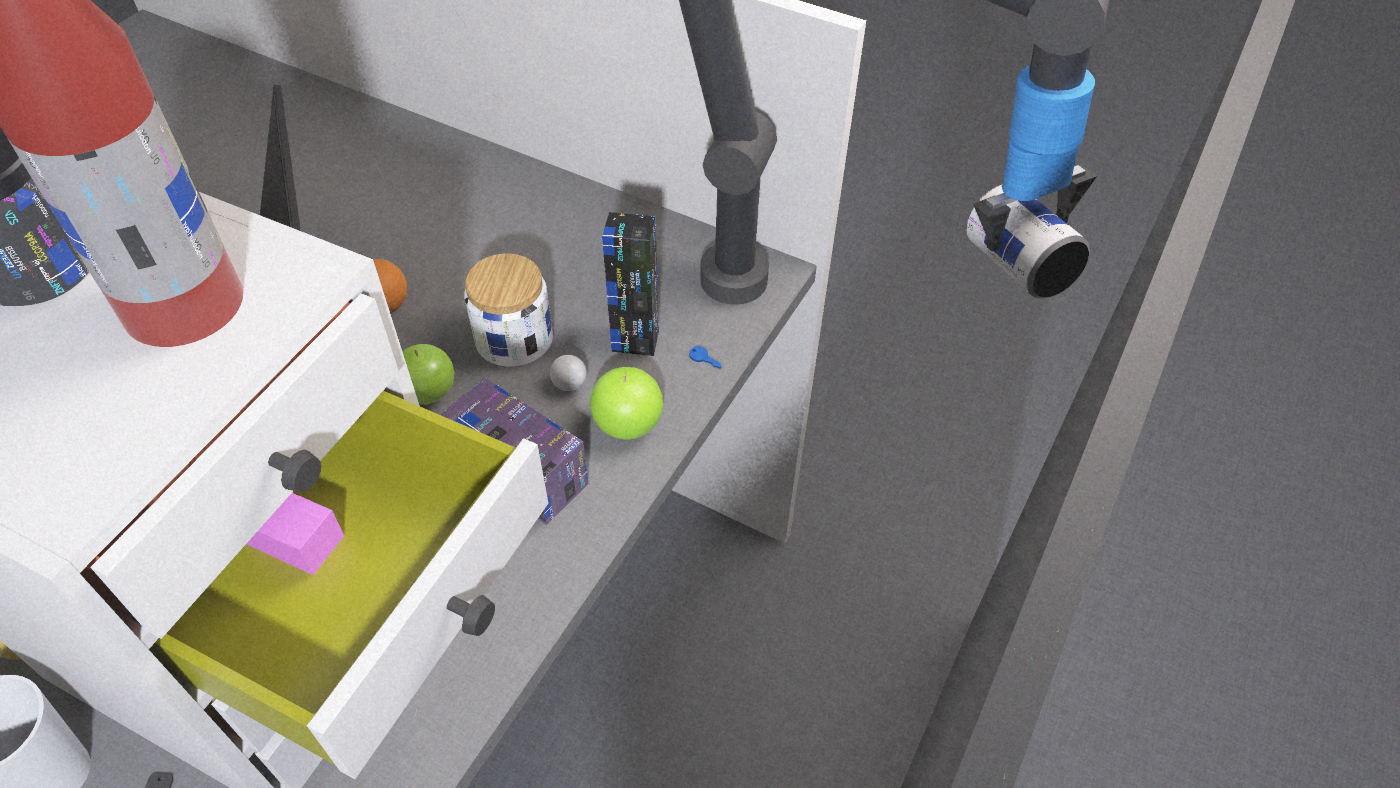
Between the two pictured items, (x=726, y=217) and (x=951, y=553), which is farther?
(x=951, y=553)

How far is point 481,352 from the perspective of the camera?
1166 mm

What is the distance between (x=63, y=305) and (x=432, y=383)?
43.8 centimetres

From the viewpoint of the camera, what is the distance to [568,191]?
1362 mm

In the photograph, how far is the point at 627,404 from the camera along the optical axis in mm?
1057

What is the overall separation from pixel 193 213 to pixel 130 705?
400mm

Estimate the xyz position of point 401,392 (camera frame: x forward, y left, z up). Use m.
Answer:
(0.808, 0.231, 0.001)

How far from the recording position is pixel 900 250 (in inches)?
88.27

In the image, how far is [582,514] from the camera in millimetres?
1049

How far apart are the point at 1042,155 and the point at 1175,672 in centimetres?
103.7

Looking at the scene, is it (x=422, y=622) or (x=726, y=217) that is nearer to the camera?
(x=422, y=622)

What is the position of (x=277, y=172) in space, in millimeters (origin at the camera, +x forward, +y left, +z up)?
(1141, 462, 242)

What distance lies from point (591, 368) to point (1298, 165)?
204.4cm

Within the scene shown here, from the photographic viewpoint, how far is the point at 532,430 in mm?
1022

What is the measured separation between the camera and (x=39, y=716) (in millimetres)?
799

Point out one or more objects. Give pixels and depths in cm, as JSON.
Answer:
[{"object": "key", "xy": [703, 356], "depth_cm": 117.9}, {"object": "jar", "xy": [508, 309], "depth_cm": 109.9}]

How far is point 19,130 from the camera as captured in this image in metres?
0.535

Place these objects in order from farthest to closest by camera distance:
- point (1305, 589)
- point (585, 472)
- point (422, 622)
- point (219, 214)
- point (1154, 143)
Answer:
point (1154, 143), point (1305, 589), point (585, 472), point (219, 214), point (422, 622)
